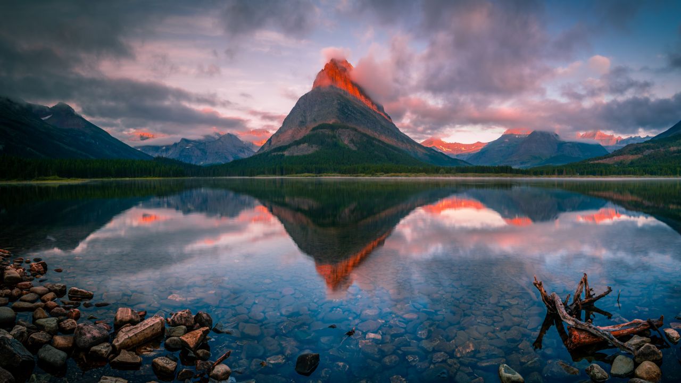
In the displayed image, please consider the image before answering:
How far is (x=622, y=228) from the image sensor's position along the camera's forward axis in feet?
111

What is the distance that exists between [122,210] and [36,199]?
3019cm

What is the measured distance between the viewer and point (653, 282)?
17.8m

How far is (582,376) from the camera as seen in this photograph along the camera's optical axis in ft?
32.7

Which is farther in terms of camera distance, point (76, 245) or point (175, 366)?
point (76, 245)

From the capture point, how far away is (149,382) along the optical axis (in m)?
9.24

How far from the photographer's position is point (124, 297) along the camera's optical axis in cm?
1548

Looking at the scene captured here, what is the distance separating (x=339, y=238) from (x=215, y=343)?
18.6 meters

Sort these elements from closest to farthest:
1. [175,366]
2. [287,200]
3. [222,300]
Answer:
[175,366]
[222,300]
[287,200]

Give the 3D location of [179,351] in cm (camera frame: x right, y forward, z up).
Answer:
(-524, 1098, -521)

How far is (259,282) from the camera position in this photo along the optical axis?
18031 mm

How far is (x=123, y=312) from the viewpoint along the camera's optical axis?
12664 millimetres

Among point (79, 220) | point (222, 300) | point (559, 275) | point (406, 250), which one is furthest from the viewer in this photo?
point (79, 220)

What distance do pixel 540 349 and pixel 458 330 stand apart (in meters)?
2.60

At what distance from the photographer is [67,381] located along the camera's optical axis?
940cm

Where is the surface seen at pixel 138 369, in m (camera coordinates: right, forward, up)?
(-5.97, 9.97, -5.28)

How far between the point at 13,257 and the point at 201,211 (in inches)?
1096

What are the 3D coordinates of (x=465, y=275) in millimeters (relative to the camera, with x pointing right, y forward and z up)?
(7038, 19016, -4727)

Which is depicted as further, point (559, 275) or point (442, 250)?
point (442, 250)

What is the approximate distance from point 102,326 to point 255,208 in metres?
41.9

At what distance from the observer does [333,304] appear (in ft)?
49.2

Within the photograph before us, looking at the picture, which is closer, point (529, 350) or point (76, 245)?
point (529, 350)

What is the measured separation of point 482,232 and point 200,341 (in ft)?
91.3
